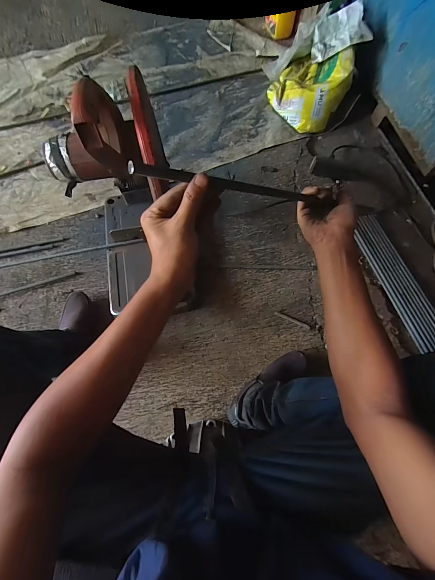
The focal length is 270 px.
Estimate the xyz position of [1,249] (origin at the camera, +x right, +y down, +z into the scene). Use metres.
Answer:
(-0.760, -0.143, 0.958)

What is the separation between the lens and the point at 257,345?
0.824m

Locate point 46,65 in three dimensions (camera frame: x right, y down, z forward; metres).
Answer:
(-0.823, -1.077, 1.306)

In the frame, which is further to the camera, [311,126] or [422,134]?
[311,126]

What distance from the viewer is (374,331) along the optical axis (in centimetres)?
37.1

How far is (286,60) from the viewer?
1.205m

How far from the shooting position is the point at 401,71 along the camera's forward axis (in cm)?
106.7

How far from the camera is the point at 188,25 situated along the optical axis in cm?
148.5

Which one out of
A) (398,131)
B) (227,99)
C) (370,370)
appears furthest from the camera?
(227,99)

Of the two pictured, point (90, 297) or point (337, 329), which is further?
point (90, 297)

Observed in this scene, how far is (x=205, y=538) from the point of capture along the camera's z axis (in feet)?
1.049

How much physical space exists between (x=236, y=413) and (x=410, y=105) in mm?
1291

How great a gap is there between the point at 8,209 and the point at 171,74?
38.96 inches

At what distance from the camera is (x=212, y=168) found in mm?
1105

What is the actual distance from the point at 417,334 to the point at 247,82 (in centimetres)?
133.7

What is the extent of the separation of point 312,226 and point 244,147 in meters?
0.901

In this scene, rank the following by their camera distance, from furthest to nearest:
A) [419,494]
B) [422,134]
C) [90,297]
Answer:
[422,134], [90,297], [419,494]

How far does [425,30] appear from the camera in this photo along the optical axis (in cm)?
95.3

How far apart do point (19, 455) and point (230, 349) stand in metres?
0.608

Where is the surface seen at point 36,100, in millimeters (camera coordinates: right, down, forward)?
(-829, -871, 1250)

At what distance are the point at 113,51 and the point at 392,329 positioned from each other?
1.764 metres

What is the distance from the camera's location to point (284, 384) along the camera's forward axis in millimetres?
630

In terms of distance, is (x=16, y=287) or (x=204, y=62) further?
(x=204, y=62)
